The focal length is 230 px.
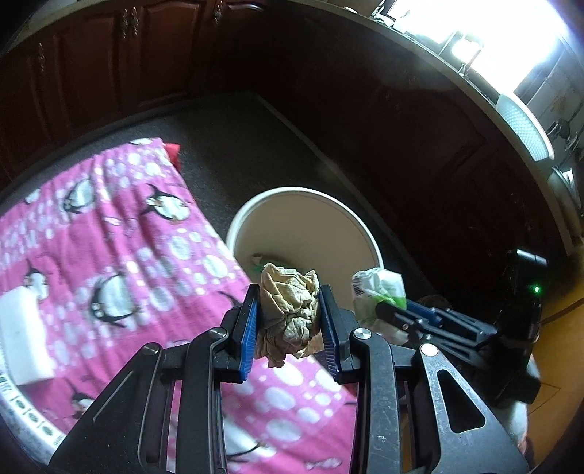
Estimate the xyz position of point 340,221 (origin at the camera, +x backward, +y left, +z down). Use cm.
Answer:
(-43.1, -9.9, -3.4)

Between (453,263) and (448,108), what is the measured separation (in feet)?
2.14

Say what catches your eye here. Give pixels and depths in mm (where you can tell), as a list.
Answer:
- white box (22,335)
- pink penguin cloth (120,233): 175 mm
- white bin (255,204): 346 mm
- crumpled brown paper wad (289,313): 105 mm

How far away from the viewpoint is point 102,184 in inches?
7.28

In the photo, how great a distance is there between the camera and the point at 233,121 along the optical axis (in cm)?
112.3

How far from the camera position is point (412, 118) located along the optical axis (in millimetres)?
685

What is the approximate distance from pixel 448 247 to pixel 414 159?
404 millimetres

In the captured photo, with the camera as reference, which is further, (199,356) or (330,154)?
(330,154)

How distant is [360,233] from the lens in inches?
16.33

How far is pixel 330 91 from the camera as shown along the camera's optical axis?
89.1 cm

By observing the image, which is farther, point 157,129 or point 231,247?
point 157,129

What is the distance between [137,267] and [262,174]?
89.4 centimetres

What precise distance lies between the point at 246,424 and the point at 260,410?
0.02 m

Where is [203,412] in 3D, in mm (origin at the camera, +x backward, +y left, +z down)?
(-41, 21, 43)

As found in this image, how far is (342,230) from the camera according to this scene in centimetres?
43.9

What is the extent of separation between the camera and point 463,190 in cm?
65.9

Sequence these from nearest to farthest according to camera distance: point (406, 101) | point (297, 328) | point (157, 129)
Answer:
1. point (297, 328)
2. point (406, 101)
3. point (157, 129)

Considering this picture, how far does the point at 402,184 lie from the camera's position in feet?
2.85
